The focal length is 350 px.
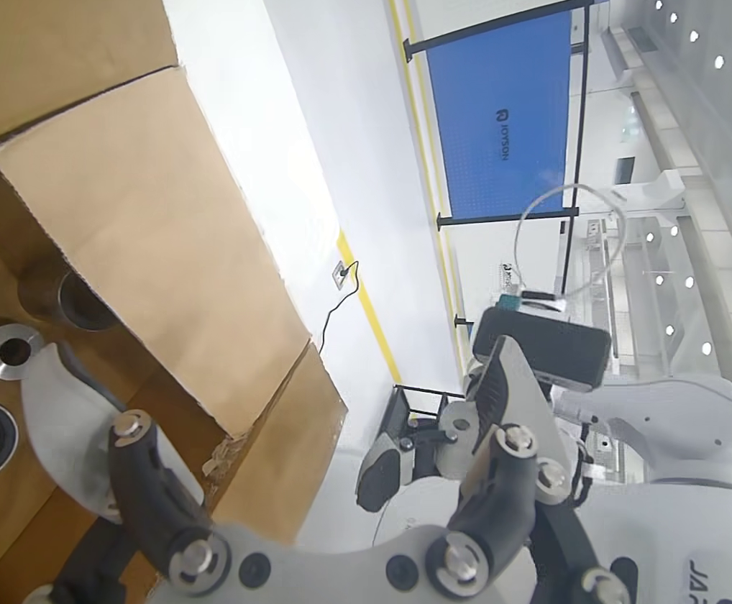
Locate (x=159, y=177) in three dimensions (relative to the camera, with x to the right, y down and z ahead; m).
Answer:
(-0.113, -0.069, 0.181)

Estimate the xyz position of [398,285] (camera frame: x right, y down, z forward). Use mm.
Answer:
(241, -124, 2634)

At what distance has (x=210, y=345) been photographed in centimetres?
22.2

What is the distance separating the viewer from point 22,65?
114mm

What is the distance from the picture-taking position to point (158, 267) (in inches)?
7.26

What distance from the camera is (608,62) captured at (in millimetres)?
4972

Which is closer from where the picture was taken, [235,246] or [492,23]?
[235,246]

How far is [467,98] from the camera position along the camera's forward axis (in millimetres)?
2664

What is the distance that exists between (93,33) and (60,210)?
79 millimetres

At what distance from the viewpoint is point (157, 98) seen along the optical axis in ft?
0.576

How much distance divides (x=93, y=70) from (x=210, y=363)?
16.8 centimetres

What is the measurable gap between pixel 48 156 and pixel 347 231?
1868 millimetres

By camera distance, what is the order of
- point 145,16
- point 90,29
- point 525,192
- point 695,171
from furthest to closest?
point 695,171, point 525,192, point 145,16, point 90,29

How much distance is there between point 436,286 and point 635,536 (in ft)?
10.889

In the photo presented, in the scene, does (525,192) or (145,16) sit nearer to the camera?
(145,16)

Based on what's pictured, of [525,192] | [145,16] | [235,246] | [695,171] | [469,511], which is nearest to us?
[469,511]

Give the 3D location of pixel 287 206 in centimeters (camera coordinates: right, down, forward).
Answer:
(-12.2, -15.0, 53.8)

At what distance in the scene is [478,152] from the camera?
2895mm

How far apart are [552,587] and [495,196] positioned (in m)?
3.341

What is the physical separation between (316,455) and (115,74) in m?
0.330

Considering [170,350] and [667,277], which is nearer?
[170,350]

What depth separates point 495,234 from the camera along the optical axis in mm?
3390

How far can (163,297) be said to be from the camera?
189 mm
